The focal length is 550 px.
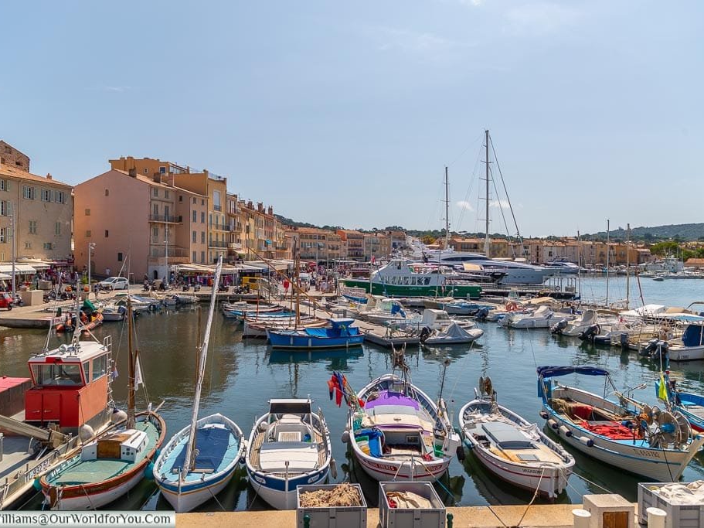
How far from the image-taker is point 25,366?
97.4ft

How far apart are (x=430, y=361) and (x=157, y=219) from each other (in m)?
45.1

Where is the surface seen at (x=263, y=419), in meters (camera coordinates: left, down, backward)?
(2.78, 4.85, -17.25)

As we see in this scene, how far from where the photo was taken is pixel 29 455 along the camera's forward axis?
1302 cm

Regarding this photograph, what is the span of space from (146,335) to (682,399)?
111 ft

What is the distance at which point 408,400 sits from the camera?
19.6 m

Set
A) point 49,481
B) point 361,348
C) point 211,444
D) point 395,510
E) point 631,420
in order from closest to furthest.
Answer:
point 395,510 < point 49,481 < point 211,444 < point 631,420 < point 361,348

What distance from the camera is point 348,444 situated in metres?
18.3

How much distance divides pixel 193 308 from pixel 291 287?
12.7m

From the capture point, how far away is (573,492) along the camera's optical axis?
15.5 metres

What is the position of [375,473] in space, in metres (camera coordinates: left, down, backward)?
(-0.61, 5.50, -14.58)

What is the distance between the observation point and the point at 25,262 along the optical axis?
175 ft

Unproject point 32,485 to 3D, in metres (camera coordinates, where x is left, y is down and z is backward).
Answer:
(6.99, 4.85, -11.94)

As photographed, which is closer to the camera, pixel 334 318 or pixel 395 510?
pixel 395 510

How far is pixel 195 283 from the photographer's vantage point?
6938cm

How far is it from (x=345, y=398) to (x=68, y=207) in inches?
2120

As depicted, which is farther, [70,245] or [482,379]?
[70,245]

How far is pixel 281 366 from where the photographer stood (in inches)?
1300

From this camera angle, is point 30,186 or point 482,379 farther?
point 30,186

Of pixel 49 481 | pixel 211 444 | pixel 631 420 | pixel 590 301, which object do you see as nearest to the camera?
pixel 49 481

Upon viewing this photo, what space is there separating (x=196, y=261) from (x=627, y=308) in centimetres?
5253

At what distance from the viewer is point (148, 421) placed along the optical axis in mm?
16750

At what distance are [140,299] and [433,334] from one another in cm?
2903
